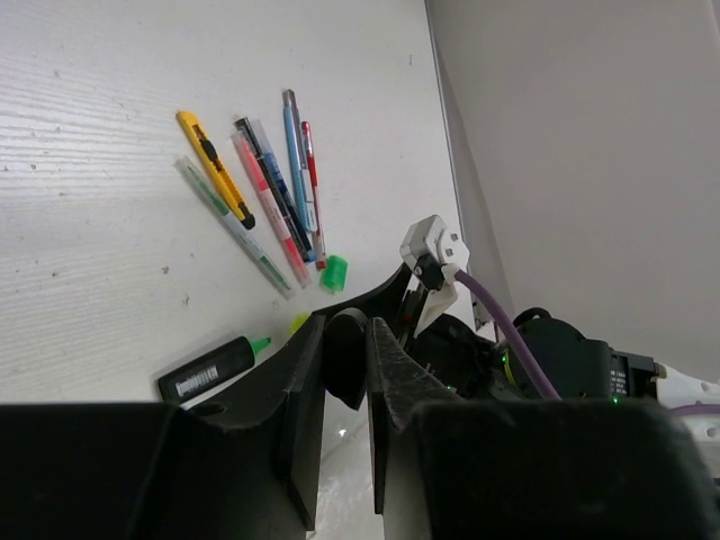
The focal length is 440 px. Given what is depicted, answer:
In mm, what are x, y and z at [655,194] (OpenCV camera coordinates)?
(476, -134, 711)

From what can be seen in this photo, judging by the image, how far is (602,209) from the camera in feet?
2.464

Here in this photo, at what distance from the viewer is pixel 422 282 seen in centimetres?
30.2

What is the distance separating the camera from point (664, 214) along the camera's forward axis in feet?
2.329

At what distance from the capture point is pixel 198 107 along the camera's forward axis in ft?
1.141

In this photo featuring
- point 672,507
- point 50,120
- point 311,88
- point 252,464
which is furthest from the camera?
point 311,88

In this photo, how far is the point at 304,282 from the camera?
16.89 inches

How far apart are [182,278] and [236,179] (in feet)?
0.334

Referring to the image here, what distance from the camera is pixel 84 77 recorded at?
279 mm

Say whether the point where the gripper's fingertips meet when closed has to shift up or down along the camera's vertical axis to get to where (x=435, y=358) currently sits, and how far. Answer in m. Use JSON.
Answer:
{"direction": "down", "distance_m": 0.047}

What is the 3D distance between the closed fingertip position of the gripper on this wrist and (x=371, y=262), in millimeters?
388

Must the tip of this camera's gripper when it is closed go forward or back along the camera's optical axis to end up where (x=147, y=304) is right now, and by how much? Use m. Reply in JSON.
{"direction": "forward", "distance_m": 0.150}

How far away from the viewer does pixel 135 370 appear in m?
0.288

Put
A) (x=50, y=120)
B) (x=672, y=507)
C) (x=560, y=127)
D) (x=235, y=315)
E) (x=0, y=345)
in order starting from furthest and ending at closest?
(x=560, y=127), (x=235, y=315), (x=50, y=120), (x=0, y=345), (x=672, y=507)

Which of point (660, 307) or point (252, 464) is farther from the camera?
point (660, 307)

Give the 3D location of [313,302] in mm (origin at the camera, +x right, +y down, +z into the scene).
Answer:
(-50, 26, 439)

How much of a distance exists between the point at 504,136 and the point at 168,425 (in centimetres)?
86.1

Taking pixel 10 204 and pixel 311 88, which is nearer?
pixel 10 204

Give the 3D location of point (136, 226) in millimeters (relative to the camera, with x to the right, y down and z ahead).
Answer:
(-154, -34, 298)

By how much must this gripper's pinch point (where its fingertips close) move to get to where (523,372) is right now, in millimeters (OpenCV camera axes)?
(105, 43, 122)

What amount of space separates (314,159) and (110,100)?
19.7cm

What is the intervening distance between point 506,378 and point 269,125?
0.304m

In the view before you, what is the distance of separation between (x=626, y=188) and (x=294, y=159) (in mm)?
589

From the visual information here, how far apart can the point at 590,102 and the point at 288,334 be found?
25.71 inches

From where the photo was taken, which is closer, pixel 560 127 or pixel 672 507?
pixel 672 507

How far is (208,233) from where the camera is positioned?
34.5 cm

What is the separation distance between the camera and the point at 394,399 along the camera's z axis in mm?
78
